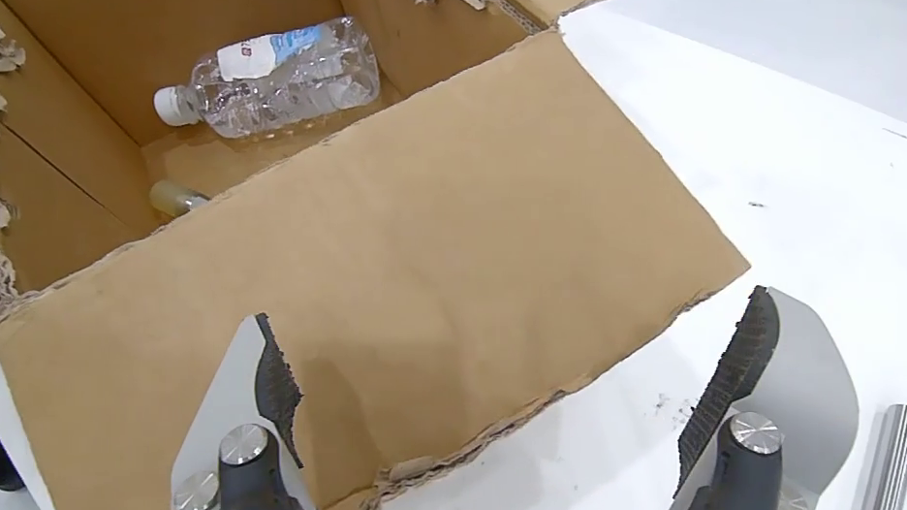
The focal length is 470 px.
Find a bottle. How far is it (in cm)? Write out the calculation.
Pixel: (276, 77)
Opposite edges: (159, 115), (374, 53)
Size in the image = sqrt((374 - 159)**2 + (115 - 53)**2) = 224 px
Actual size ~ 18.0 cm
Depth = focal length * actual size / size in the image = 470 * 18.0 / 224 = 37.8 cm
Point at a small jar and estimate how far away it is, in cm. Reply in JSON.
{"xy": [172, 196], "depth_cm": 36.4}
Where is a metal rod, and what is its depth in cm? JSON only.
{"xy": [880, 499], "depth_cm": 23.5}
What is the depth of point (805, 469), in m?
0.08
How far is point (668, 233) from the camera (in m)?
0.17
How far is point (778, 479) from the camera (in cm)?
7.0
